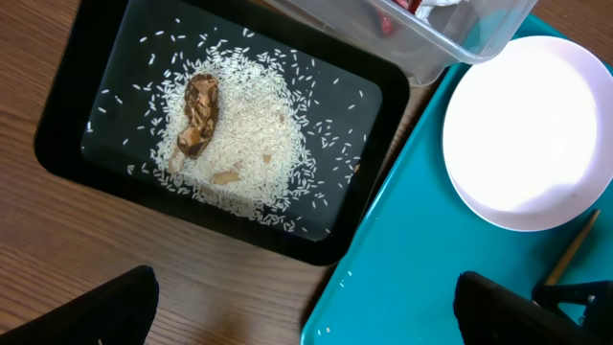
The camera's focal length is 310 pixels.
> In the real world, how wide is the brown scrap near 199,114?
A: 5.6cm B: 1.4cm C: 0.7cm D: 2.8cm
D
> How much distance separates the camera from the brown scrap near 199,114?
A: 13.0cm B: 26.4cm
B
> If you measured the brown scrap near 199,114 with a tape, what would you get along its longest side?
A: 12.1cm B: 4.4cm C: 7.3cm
C
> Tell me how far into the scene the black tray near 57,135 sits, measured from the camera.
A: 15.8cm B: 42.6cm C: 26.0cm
C
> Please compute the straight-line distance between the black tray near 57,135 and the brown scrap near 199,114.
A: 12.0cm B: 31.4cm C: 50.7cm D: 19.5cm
A
